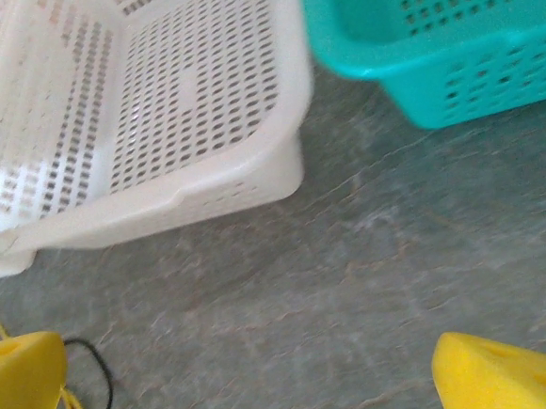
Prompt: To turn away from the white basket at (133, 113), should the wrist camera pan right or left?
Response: right

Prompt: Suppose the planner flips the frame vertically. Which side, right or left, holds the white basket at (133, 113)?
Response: left

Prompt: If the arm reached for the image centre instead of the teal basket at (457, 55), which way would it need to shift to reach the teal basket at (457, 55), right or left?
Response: right

